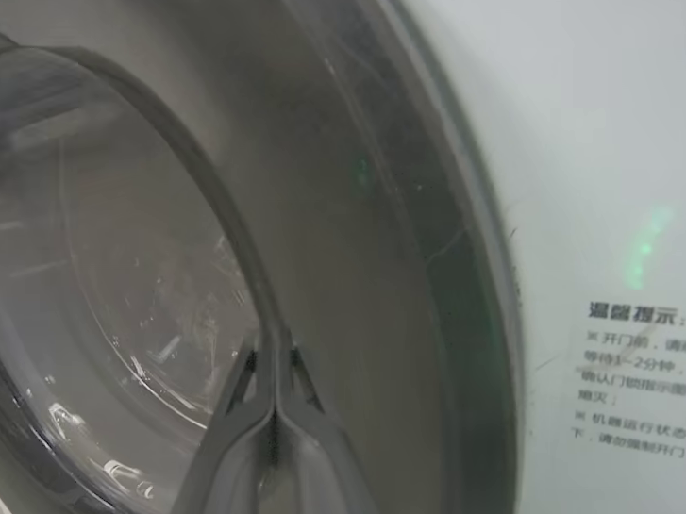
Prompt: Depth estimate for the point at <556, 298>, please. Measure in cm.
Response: 16.0 centimetres.

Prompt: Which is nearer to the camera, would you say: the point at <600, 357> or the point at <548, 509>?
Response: The point at <600, 357>.

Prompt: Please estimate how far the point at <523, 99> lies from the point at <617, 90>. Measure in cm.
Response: 2.3 centimetres.

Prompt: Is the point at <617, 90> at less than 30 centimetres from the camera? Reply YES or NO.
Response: YES.

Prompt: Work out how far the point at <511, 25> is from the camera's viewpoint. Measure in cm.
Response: 14.4 centimetres.

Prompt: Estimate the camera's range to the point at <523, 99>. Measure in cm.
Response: 15.0 centimetres.

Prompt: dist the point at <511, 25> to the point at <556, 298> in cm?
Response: 8.1 centimetres.

